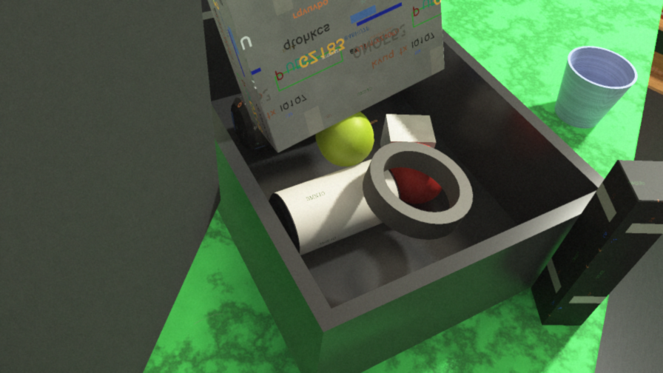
> So how far away from us is the cup located at column 587, row 95 in this picture (mm)? Answer in a sentence.
The cup located at column 587, row 95 is at a depth of 696 millimetres.
> Estimate the camera's range to the box located at column 602, row 243. Answer in mm. Answer in a sentence.
The box located at column 602, row 243 appears at a camera distance of 447 millimetres.
> What's the depth to the can located at column 328, row 207 (mm)? Answer in a sentence.
The can located at column 328, row 207 lies at roughly 537 millimetres from the camera.
> Am I right that the surface at column 607, row 351 is closer to the camera than the surface at column 606, row 223, or not? Write 1 for yes and 0 for no.
0
